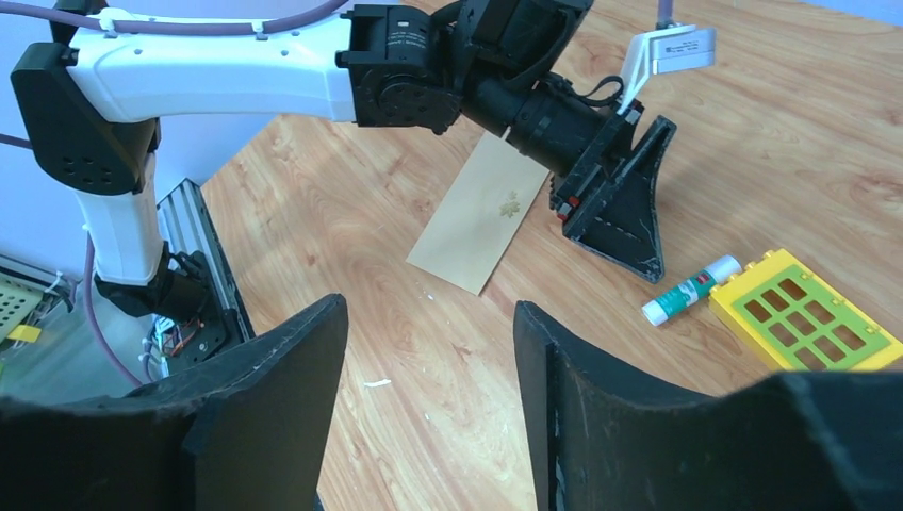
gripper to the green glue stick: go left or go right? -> Right
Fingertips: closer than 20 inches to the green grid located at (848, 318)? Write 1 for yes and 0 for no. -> 1
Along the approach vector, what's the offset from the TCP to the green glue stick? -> About 5.3 inches
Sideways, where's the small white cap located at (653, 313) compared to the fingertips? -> 6.9 inches to the right
